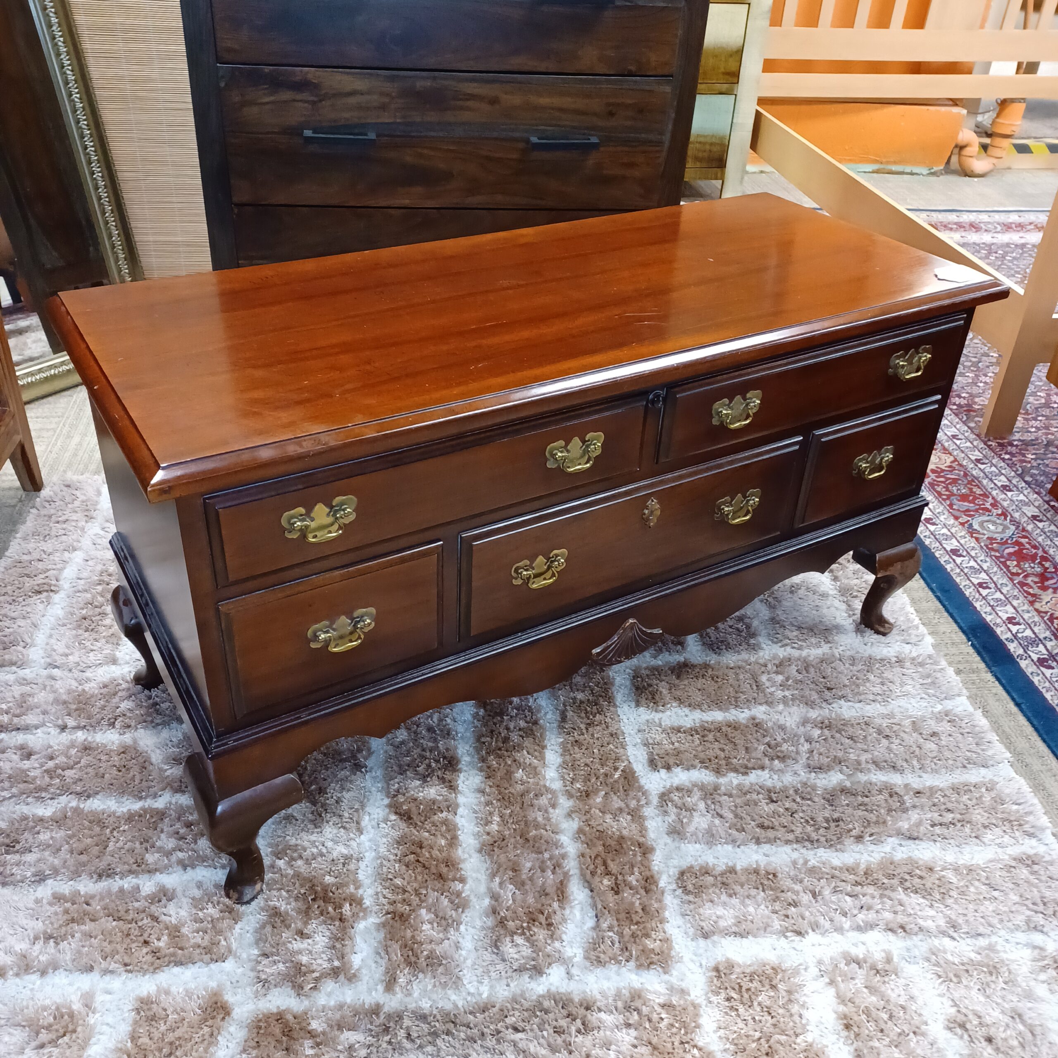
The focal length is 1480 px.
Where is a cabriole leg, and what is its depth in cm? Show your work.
Location: (239, 823)
Edges: (195, 754), (252, 899)
Size in the image = √((252 − 195)² + (899 − 754)²) = 156 px
Physical size ≈ 18.0 cm
Distance from the camera = focal length × physical size / size in the image = 1480 × 18.0 / 156 = 170.8 cm
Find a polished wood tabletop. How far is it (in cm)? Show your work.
Location: (472, 328)
Edges: (94, 387), (998, 284)
Size in the image = √((998 − 94)² + (387 − 284)²) = 910 px
Physical size ≈ 108.5 cm
Distance from the camera = focal length × physical size / size in the image = 1480 × 108.5 / 910 = 176.5 cm
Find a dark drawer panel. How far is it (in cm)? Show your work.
Location: (442, 140)
Edges: (227, 133), (661, 143)
Size in the image = √((661 − 227)² + (143 − 133)²) = 434 px
Physical size ≈ 75.3 cm
Distance from the camera = focal length × physical size / size in the image = 1480 × 75.3 / 434 = 256.8 cm
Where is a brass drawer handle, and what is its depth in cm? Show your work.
Location: (320, 520)
Edges: (284, 533), (356, 509)
Size in the image = √((356 − 284)² + (533 − 509)²) = 76 px
Physical size ≈ 8.1 cm
Distance from the camera = focal length × physical size / size in the image = 1480 × 8.1 / 76 = 157.7 cm
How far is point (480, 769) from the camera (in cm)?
194.3
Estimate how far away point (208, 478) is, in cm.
149.0
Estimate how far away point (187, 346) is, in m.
1.69
